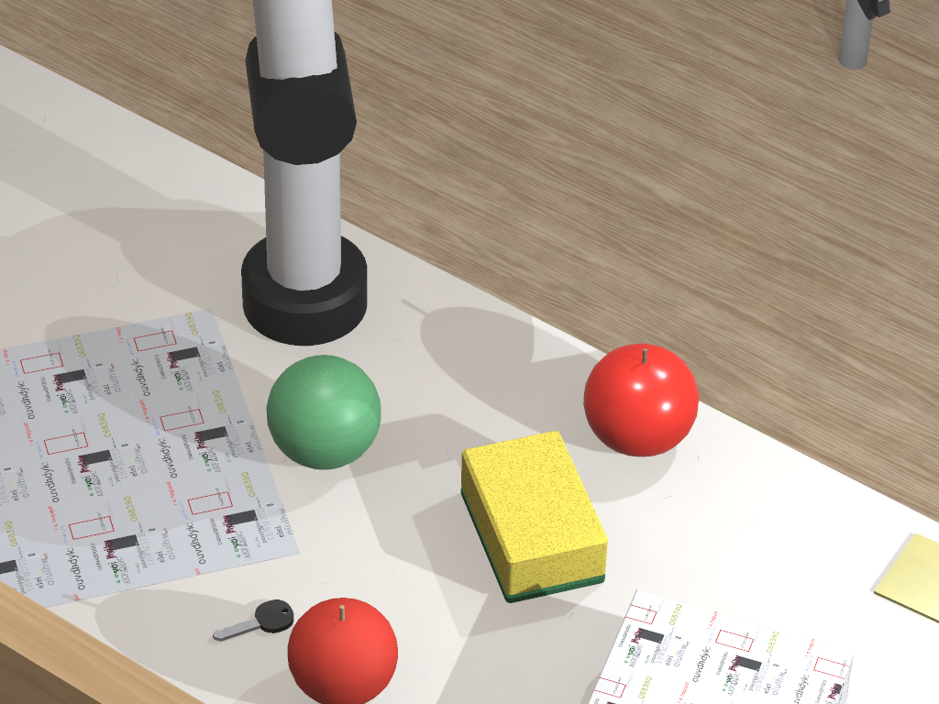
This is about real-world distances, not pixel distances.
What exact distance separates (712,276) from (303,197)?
112.4cm

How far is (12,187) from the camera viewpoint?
205.6 cm

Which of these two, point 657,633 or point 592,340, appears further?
point 592,340

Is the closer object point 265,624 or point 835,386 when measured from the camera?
point 265,624

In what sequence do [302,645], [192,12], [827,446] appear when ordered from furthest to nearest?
1. [192,12]
2. [827,446]
3. [302,645]

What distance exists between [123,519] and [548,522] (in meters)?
0.248

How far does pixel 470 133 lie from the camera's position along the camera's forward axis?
10.186 feet

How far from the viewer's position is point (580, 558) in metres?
1.804

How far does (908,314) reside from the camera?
2.936 m

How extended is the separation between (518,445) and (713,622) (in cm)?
17.3

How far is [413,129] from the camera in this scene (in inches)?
122.32

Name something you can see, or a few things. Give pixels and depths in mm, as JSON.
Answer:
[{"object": "ball", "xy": [324, 412], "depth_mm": 1838}]

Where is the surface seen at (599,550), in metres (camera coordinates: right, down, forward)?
(0.073, 0.111, 1.804)

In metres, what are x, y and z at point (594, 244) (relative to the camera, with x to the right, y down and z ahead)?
(0.116, -0.100, 2.995)

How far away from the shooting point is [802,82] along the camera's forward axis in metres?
3.170

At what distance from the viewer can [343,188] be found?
9.987ft

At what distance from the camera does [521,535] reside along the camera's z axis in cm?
180.1

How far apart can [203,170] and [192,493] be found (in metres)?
0.285
